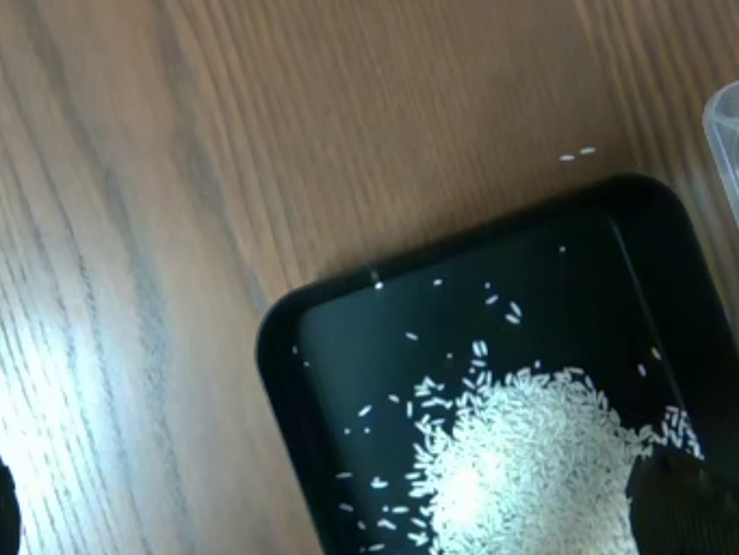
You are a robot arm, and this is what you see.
Seen from the camera, point (664, 29) lies at a depth of 13.5 inches.
Straight-line distance, point (412, 350) to the black tray seen at (317, 358): 1.7 inches.
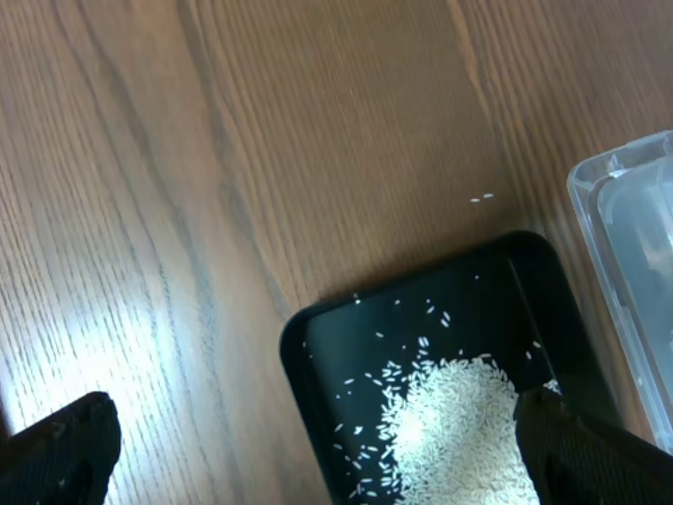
Seen from the camera, point (516, 105) lies at a depth of 13.5 inches.
Straight-line distance, the black tray seen at (325, 351) to point (366, 328): 1.3 inches.
